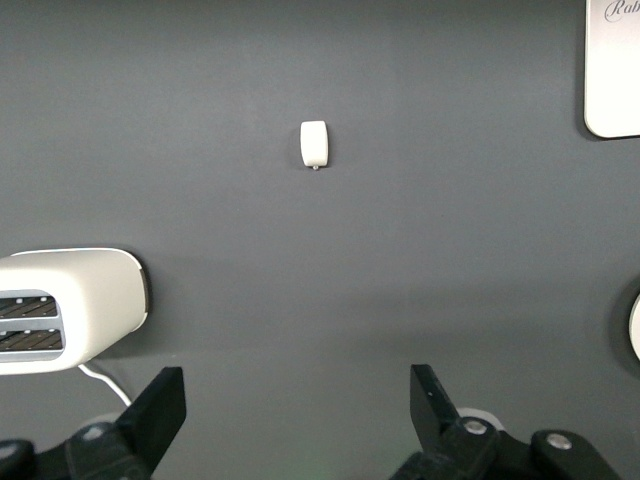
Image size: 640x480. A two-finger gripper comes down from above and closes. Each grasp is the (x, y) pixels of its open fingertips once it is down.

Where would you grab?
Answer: [[295, 145], [334, 144]]

